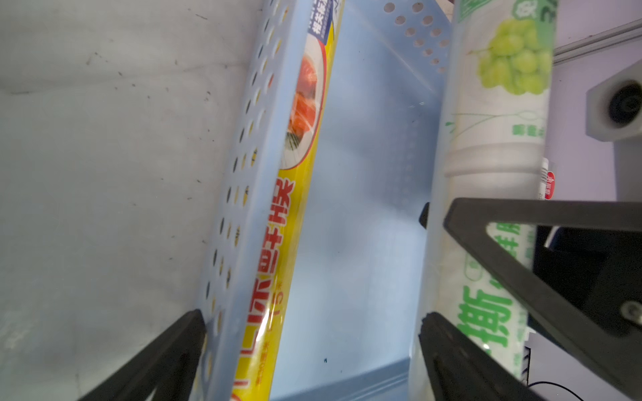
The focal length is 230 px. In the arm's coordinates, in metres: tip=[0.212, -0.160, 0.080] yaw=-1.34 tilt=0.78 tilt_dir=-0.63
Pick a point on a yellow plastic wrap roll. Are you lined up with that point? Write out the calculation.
Yellow plastic wrap roll: pixel (277, 250)
Where the gripper would land, going straight down: (284, 300)
Error right in the picture ≈ -0.005 m
Error up in the picture ≈ 0.026 m
Picture right, in the arm's axes = (cos(yaw), sin(yaw)) = (cos(-1.34), sin(-1.34)) = (0.229, -0.973)
Picture up, in the arm's axes = (-sin(yaw), cos(yaw)) = (0.973, 0.229)
Move = error right * picture right + error up * picture up = -0.005 * (0.229, -0.973) + 0.026 * (0.973, 0.229) = (0.024, 0.011) m
Target = tip + move = (0.212, -0.160) + (0.024, 0.011) = (0.236, -0.149) m
Distance to move = sqrt(0.024^2 + 0.011^2) = 0.026 m
Lined up (within 0.02 m)? 0.026 >= 0.02, so no
